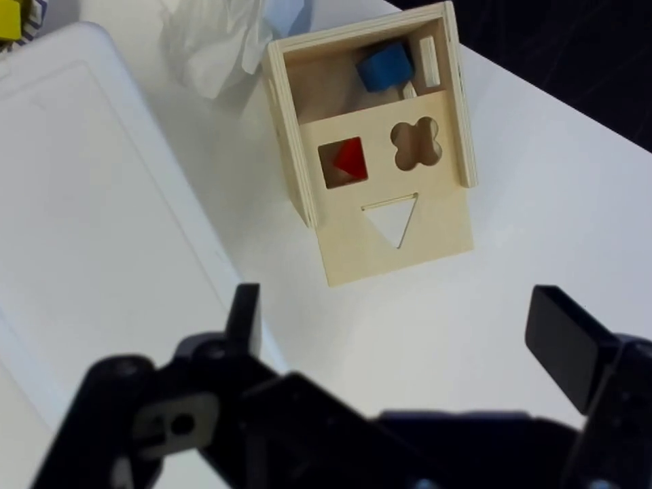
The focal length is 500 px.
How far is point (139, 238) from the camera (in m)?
0.39
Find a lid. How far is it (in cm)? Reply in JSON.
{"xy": [379, 178], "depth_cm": 39.5}
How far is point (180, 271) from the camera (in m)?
0.40
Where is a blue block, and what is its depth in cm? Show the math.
Position in the image: (386, 68)
Edge pixels: (359, 76), (410, 58)
Apparent size = sqrt((410 - 359)**2 + (76 - 58)**2) = 54 px
True size ~ 4.8 cm
Distance = focal length * true size / apparent size = 500 * 4.8 / 54 = 44.4 cm
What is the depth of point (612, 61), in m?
1.40
